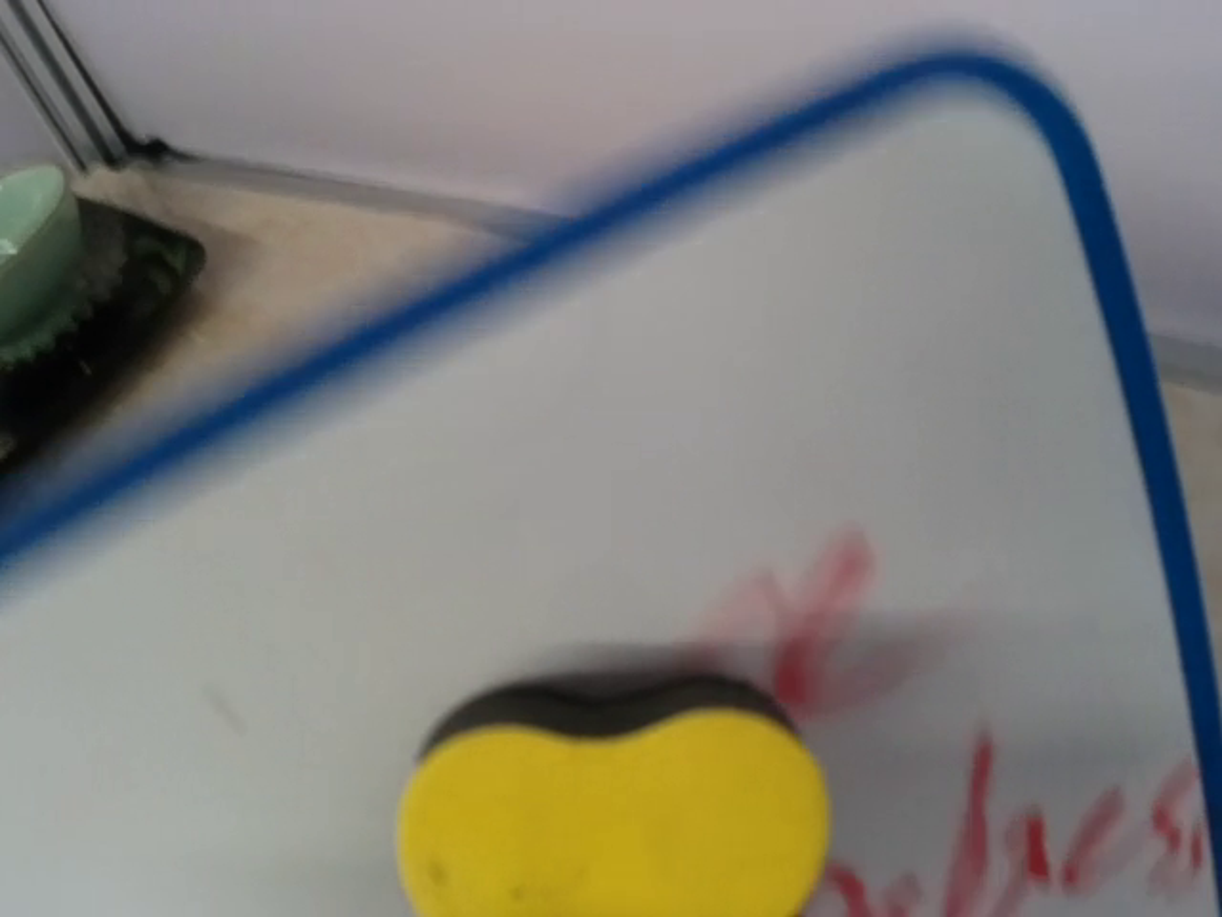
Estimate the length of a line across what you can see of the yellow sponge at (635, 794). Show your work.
Real size ≈ 3.5 cm
Opposite edges: (403, 794), (827, 794)
Size in pixels = 827 - 403 = 424 px
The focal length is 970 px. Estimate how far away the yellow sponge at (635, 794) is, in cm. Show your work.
Distance from the camera = focal length × real size / size in pixels = 970 × 3.5 / 424 = 8.0 cm
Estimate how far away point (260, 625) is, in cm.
8.9
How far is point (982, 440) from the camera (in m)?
0.10
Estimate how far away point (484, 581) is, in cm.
9.3
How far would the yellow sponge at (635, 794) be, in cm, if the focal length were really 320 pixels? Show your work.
Distance from the camera = focal length × real size / size in pixels = 320 × 3.5 / 424 = 2.6 cm
